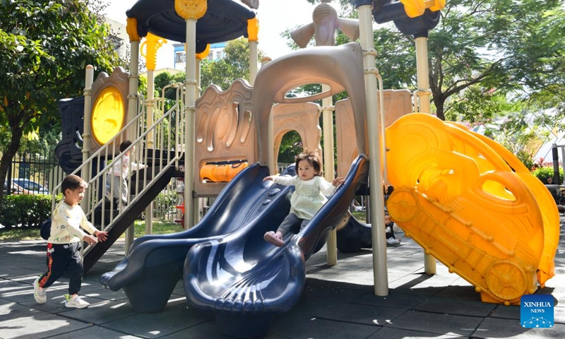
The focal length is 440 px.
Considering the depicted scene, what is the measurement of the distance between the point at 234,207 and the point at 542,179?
22.3 m

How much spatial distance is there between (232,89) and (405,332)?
12.9 ft

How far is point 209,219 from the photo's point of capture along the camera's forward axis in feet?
15.5

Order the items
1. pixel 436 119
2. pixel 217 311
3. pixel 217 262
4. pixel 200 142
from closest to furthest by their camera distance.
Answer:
pixel 217 311
pixel 217 262
pixel 436 119
pixel 200 142

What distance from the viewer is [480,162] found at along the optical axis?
476 cm

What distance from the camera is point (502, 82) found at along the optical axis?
13.3 m

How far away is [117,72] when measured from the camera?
734 cm

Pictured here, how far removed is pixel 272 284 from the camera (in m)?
3.27

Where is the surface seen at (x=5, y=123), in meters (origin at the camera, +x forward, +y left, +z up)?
(11.30, 7.19, 1.20)

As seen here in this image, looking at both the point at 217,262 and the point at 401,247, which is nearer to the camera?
the point at 217,262

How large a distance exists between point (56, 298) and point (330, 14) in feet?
17.6

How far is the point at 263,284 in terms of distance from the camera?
130 inches

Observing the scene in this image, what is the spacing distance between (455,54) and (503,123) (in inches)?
196

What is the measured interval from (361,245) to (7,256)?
651 cm

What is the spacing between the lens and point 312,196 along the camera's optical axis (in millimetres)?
4492

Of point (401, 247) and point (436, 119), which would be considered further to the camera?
point (401, 247)

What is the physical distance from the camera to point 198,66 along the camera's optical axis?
28.6ft

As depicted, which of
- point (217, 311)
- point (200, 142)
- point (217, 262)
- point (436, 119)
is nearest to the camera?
point (217, 311)

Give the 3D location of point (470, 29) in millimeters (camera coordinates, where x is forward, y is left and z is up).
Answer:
(13203, -5700, 4246)

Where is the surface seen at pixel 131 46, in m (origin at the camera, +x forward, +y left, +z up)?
(7.80, 2.70, 2.19)

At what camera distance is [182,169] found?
6727mm

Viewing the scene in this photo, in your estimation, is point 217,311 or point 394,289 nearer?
point 217,311

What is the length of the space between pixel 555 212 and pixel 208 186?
160 inches
